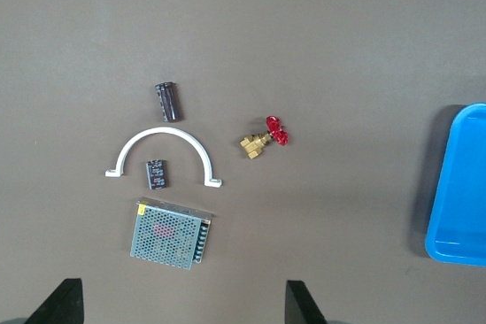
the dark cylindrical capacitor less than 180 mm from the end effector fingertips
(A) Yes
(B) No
B
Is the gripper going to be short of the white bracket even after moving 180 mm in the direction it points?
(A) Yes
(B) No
A
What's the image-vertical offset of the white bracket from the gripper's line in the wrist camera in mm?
Up 3 mm.
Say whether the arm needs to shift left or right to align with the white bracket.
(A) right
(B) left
A
